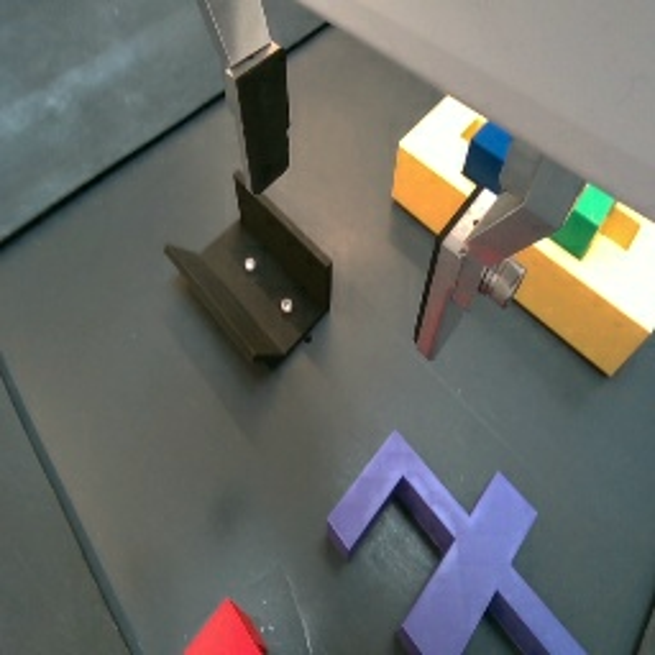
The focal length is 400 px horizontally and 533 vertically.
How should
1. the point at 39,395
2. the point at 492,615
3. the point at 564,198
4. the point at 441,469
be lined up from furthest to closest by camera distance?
the point at 39,395 > the point at 441,469 > the point at 492,615 > the point at 564,198

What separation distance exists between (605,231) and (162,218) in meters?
0.41

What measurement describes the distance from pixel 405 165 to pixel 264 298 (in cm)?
16.5

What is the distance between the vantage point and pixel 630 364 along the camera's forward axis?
33.5cm

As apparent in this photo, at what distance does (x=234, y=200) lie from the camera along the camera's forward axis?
1.374 feet

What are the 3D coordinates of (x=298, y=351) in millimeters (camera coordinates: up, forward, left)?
(-16, 342, 19)

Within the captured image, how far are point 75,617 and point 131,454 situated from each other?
0.09 m

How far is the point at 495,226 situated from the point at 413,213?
313 mm

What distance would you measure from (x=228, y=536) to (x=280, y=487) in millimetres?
43

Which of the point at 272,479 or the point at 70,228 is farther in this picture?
the point at 70,228

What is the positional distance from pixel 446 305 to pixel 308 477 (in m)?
0.20

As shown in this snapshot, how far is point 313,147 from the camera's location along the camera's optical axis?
45.5 cm

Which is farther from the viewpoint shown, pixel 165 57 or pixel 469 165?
pixel 165 57

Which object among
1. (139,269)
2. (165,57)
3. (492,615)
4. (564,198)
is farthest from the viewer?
(165,57)

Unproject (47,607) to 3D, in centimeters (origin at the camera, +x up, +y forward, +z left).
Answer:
(-12.6, 23.6, 16.3)

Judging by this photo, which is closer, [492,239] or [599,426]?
[492,239]

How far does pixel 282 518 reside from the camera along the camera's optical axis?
284 millimetres

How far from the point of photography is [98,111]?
0.42 meters

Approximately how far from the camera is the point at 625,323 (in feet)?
0.96

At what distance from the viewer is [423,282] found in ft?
1.22

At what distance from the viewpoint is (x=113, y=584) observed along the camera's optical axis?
26.6 cm

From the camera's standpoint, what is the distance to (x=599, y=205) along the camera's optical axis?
0.981 ft

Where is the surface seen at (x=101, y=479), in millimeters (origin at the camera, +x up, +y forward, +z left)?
(-86, 295, 164)
